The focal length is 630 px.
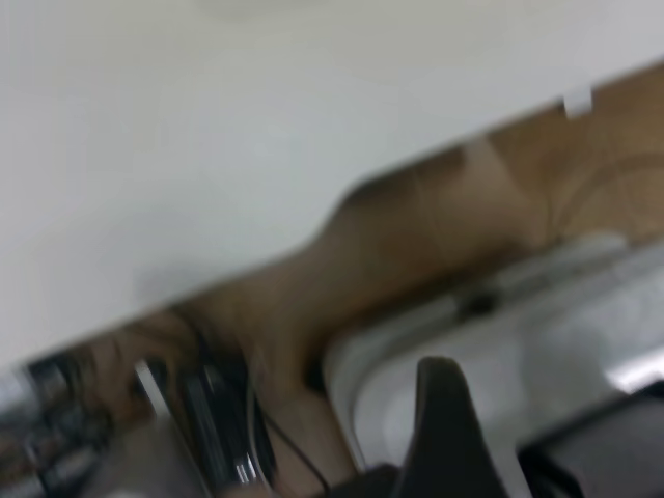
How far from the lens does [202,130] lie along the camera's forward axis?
38.1 cm

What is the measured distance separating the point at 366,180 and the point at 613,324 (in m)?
0.542

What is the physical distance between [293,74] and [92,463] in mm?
1153

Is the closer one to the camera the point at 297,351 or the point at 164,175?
the point at 164,175

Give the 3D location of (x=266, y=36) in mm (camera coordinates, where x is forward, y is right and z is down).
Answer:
(385, -44, -133)

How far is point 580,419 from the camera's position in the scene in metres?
0.809

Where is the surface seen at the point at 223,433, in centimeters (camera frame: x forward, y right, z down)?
(132.5, -23.9, 36.7)

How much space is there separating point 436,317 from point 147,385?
0.618 metres

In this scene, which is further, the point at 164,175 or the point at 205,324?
the point at 205,324

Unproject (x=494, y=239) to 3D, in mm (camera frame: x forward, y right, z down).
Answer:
(1398, 341, -39)

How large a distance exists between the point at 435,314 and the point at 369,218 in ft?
1.100

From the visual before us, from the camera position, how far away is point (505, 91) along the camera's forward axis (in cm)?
41.4

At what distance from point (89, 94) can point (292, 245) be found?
0.145 m

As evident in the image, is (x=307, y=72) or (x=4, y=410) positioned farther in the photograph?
(x=4, y=410)

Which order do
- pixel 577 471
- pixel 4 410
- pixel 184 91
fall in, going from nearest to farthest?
1. pixel 184 91
2. pixel 577 471
3. pixel 4 410

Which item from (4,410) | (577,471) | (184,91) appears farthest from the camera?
(4,410)

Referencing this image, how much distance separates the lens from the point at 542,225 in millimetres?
1416

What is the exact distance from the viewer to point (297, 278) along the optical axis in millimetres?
1333

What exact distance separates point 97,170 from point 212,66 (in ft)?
0.299

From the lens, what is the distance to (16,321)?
14.57 inches

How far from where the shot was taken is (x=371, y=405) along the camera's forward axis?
2.644 feet

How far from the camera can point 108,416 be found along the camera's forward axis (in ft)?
4.260

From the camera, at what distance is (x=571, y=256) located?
110.0 cm
